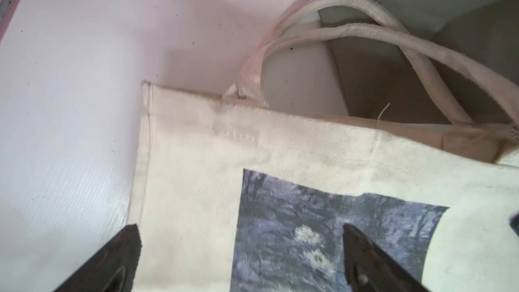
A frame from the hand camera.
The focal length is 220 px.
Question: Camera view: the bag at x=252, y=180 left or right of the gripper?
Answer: Right

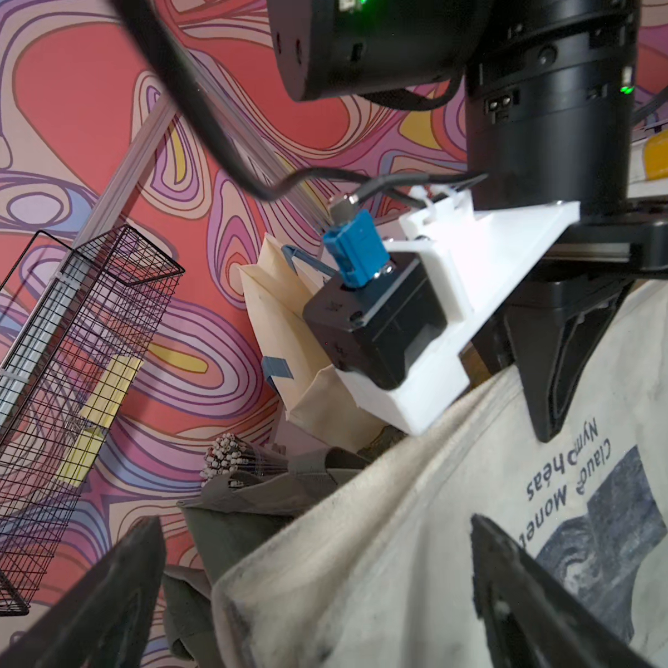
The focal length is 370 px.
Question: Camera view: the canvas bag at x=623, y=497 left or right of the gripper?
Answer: Right

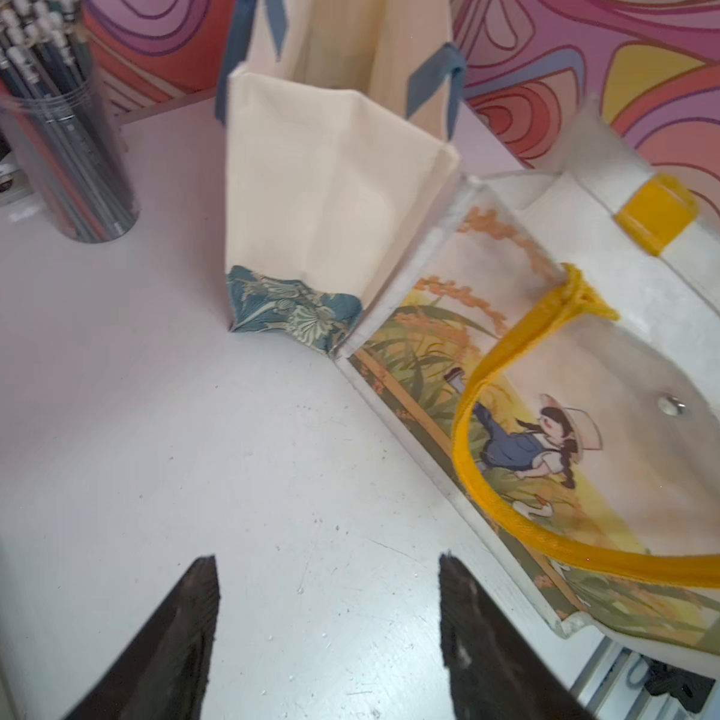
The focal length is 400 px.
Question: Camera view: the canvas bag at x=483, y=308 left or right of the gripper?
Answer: Right

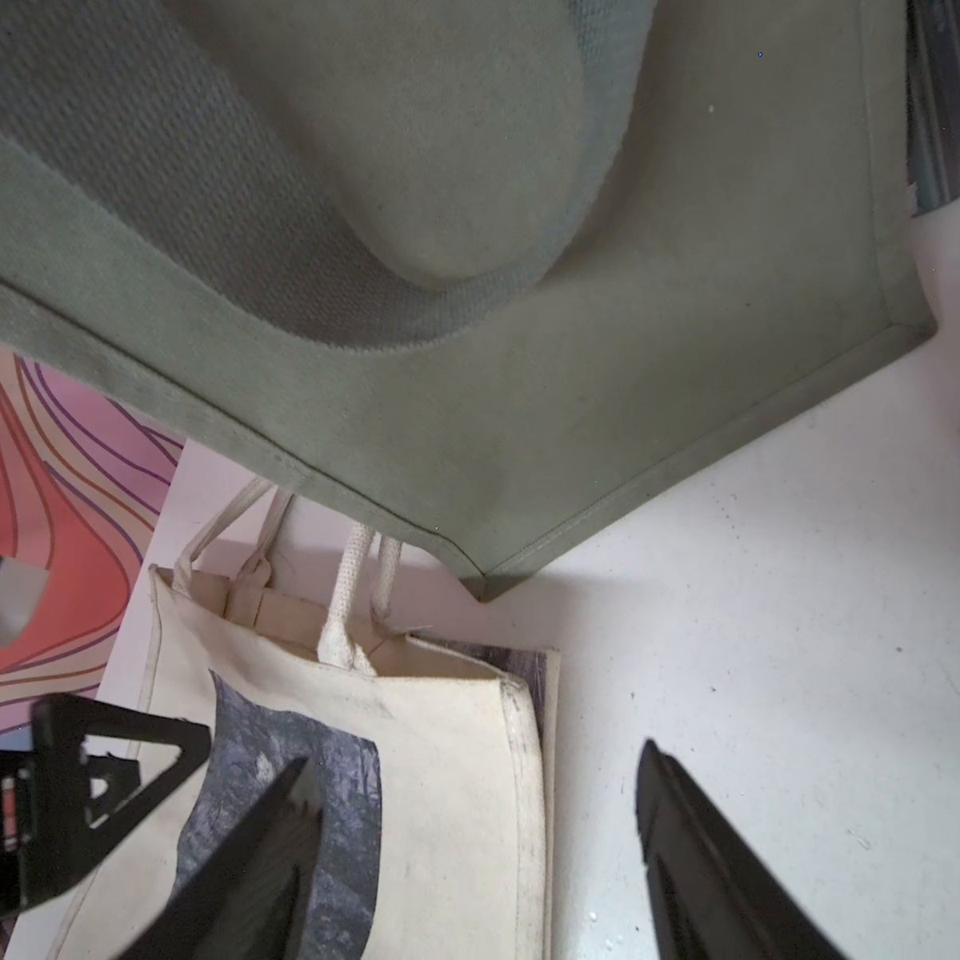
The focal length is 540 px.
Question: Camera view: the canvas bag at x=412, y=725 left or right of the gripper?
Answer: Left

